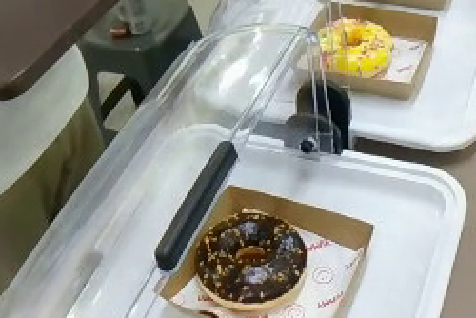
To grasp the chocolate donut seen at [252, 258], what opening width is needed, in meters? Digits only. -> 0.089
how far away is the brown cardboard box seen at [353, 233] from the camera in this shot
I need it in meters. Digits only. -> 0.590
Now find how far the brown cardboard box seen at [353, 233] is from the chocolate donut seen at [252, 258]. I need it in meters. Digits only. -> 0.091
